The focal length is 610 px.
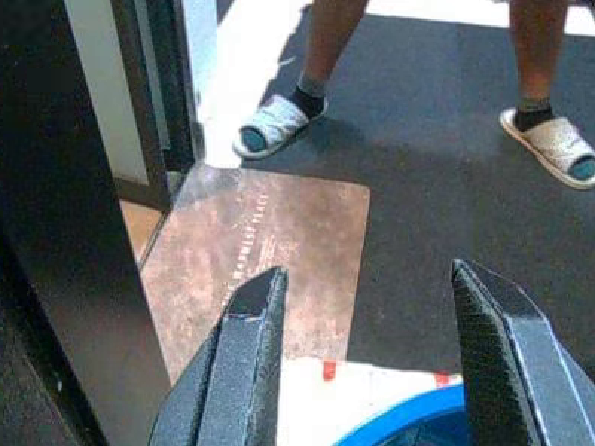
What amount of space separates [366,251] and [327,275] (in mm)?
90

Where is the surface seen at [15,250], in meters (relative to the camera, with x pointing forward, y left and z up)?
(0.258, 0.120, -0.012)

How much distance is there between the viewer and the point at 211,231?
1110 millimetres

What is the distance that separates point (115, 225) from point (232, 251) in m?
0.714

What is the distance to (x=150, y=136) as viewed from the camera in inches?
41.07

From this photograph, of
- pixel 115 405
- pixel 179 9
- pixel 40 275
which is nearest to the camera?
pixel 40 275

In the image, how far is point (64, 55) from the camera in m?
0.282

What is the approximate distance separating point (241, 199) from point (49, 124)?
895 millimetres

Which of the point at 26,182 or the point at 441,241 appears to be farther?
the point at 441,241

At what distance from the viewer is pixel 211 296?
100.9cm

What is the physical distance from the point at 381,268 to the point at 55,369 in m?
0.774

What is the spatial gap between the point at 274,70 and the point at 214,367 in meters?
1.469

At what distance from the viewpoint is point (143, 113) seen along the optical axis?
1013mm

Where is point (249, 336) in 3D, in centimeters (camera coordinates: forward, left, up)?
(8.5, 0.7, -1.6)

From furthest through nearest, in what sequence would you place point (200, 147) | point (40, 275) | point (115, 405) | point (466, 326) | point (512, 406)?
point (200, 147), point (115, 405), point (40, 275), point (466, 326), point (512, 406)

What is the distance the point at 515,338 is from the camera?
0.082 metres

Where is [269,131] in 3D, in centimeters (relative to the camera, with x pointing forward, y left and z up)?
(125.2, 5.7, 18.8)

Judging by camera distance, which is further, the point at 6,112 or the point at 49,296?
the point at 49,296

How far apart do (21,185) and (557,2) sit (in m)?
1.109

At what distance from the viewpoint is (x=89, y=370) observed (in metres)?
0.358

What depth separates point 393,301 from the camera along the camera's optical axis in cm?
101.4

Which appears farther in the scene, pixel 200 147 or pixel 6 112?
pixel 200 147

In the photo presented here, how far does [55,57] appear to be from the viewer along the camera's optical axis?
274mm
